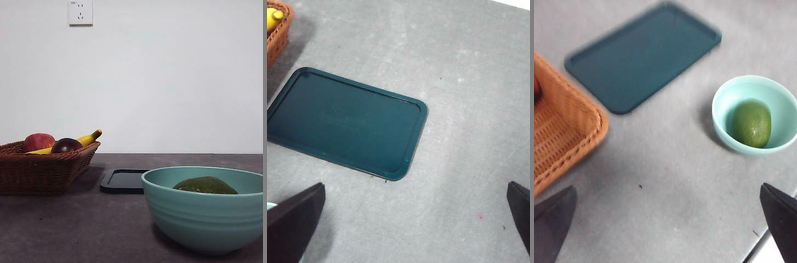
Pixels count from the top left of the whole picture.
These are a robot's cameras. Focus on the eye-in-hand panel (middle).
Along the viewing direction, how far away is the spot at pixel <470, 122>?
around 0.454 meters
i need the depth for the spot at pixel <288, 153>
around 0.426 meters
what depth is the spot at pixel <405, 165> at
around 0.411 meters
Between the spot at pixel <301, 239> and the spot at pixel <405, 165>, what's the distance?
around 0.309 meters
